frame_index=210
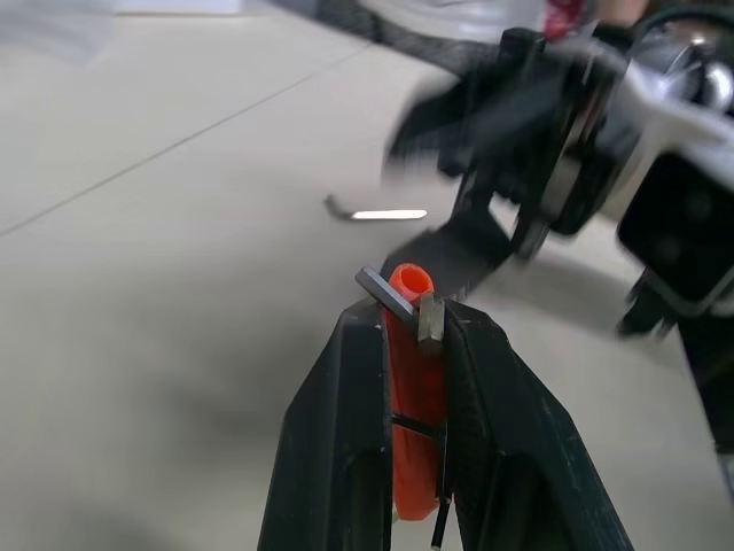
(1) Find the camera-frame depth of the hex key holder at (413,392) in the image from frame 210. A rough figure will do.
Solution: Approximately 0.08 m.
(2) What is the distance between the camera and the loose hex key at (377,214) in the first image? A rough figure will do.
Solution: Approximately 0.32 m.
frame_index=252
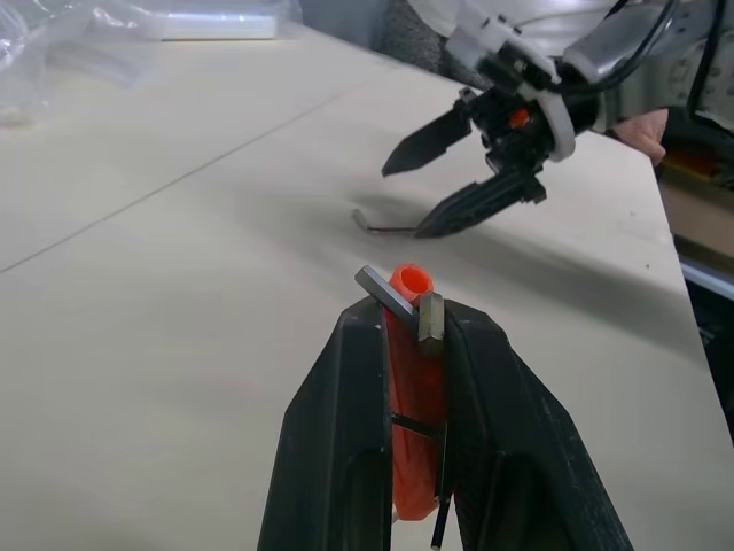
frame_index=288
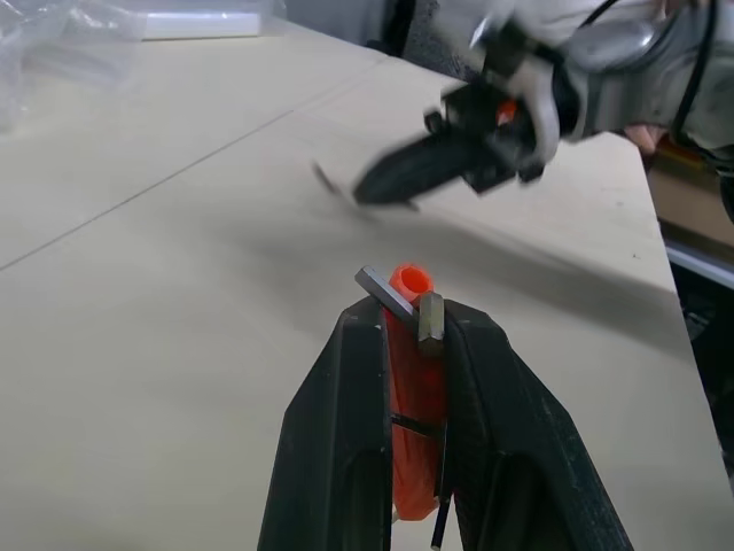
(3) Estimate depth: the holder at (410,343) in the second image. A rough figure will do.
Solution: Approximately 0.09 m.
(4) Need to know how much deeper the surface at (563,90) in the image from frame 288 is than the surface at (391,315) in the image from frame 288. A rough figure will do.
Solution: Approximately 0.16 m.
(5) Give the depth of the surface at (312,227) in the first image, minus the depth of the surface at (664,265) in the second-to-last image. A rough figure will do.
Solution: -0.12 m.
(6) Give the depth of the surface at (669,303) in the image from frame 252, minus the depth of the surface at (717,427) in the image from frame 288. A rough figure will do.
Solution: 0.09 m.
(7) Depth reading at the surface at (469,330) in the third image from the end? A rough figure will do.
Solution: Approximately 0.08 m.
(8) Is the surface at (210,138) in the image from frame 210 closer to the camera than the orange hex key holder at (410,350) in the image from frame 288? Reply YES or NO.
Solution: NO.
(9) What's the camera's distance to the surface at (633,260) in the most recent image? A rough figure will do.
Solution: Approximately 0.39 m.
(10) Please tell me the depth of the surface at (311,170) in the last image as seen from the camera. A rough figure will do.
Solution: Approximately 0.37 m.
